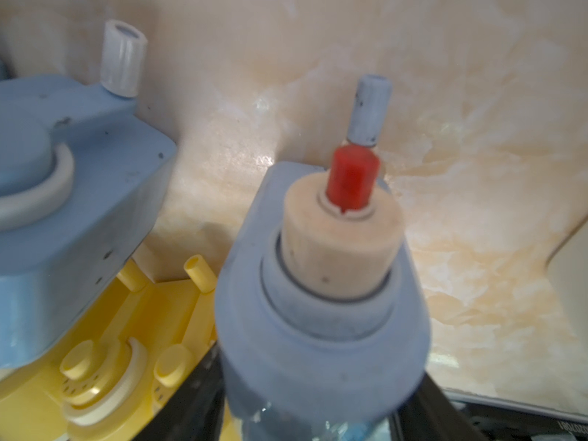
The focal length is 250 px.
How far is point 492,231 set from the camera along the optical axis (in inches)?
4.74

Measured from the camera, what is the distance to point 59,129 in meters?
0.074

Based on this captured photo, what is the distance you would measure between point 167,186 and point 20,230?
6.7 centimetres

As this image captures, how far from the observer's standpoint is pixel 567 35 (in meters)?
0.074

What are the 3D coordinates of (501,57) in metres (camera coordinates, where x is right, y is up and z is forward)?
(0.071, 0.052, 0.080)

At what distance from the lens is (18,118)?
0.217ft

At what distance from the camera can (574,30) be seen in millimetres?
73

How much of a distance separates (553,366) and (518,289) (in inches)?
3.97

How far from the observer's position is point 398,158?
0.106 meters

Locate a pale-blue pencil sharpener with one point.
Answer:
[323,312]

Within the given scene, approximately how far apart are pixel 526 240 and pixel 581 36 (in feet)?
0.275

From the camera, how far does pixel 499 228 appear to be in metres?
0.119

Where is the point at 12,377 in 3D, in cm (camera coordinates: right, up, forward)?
(-12.5, -6.6, 11.8)

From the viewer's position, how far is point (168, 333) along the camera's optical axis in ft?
0.464

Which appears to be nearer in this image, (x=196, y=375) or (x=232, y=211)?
(x=196, y=375)

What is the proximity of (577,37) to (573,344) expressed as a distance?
0.622 ft

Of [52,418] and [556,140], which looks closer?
[556,140]
